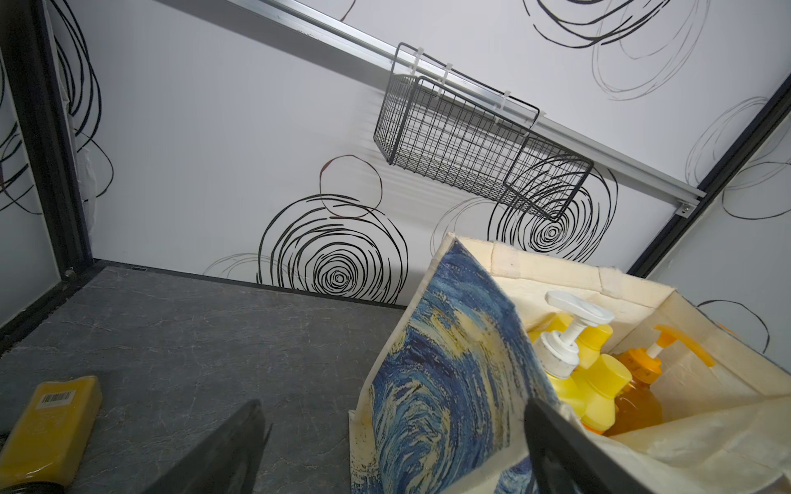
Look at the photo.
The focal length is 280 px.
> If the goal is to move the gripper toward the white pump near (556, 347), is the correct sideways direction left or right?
right
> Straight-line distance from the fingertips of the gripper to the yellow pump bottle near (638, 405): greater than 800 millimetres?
no
